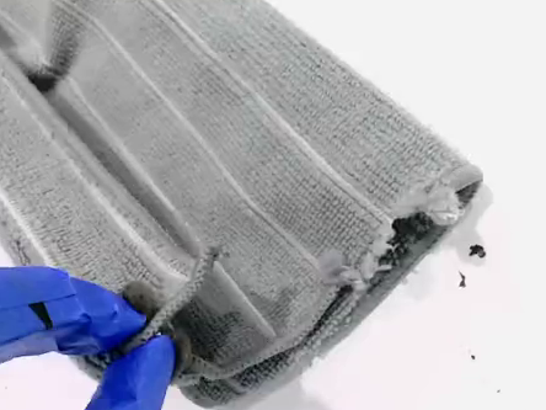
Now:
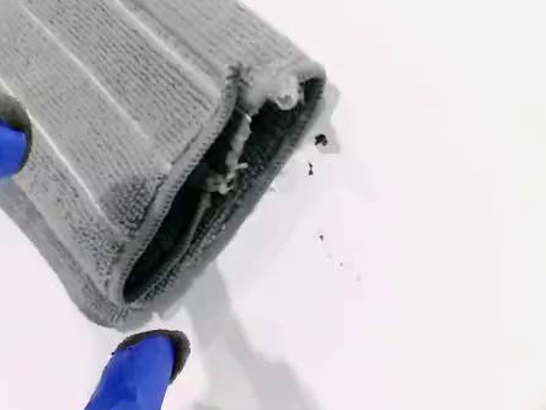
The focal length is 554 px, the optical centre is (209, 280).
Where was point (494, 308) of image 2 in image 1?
out of view
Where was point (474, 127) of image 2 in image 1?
out of view
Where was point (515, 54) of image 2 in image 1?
out of view
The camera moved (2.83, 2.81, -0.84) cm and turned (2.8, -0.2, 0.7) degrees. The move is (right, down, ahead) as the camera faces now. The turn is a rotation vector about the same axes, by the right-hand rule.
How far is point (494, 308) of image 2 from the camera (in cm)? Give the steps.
Same point in image 1: out of view, so can't triangulate
Depth by eye ≈ 14.3 cm
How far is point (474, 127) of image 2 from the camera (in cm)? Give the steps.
Same point in image 1: out of view, so can't triangulate
Depth by eye ≈ 14.4 cm
